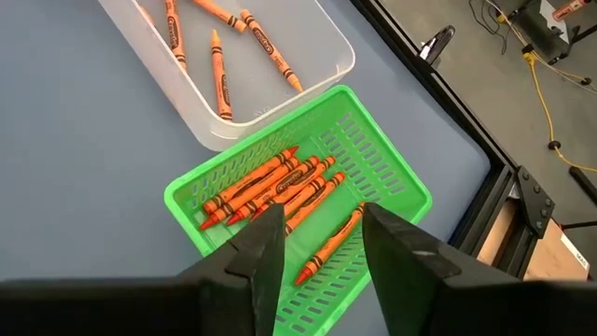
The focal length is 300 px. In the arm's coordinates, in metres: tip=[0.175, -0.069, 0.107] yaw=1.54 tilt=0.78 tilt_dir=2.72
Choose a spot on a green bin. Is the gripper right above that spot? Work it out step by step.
Green bin: pixel (392, 168)
Going straight down, the gripper lands at: (252, 248)
Offset right in the picture ≈ 0.097 m
Offset up in the picture ≈ 0.060 m
Picture right, in the arm's axes = (cos(yaw), sin(yaw)) = (cos(1.54), sin(1.54)) = (0.031, 1.000)
Picture up, in the arm's axes = (-sin(yaw), cos(yaw)) = (-1.000, 0.031)
Move = offset right × picture right + offset up × picture up = 0.097 × (0.031, 1.000) + 0.060 × (-1.000, 0.031) = (-0.057, 0.099) m
Target = tip + move = (0.175, -0.069) + (-0.057, 0.099) = (0.118, 0.030) m
Distance to move = √((-0.057)² + 0.099²) = 0.114 m
Lined up (within 0.02 m)? 0.114 ≥ 0.02, so no
